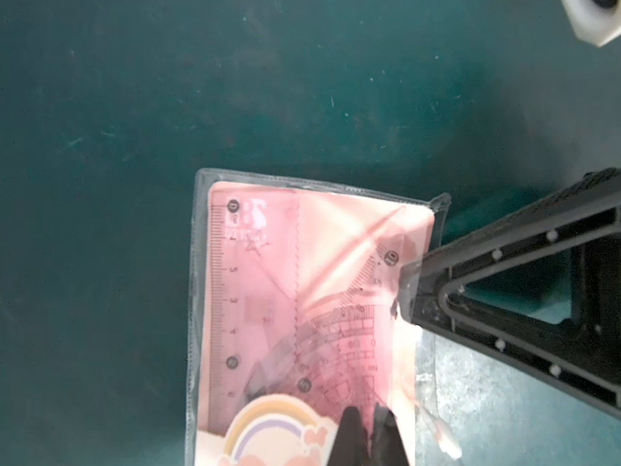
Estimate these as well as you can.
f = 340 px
The camera sees the spot at pixel (99, 252) at a depth of 0.122 m.
The distance from the camera to the spot at pixel (367, 429) comes out to 0.093 m.
The photo places the spot at pixel (180, 193) at a depth of 0.124 m.
The z-distance from the camera to the spot at pixel (211, 274) is 0.122 m.
The spot at pixel (460, 204) is at a depth of 0.132 m.
Along the camera's viewing axis, the spot at pixel (564, 150) is 0.136 m out.
Along the camera's viewing axis, the spot at pixel (407, 344) is 0.119 m out.
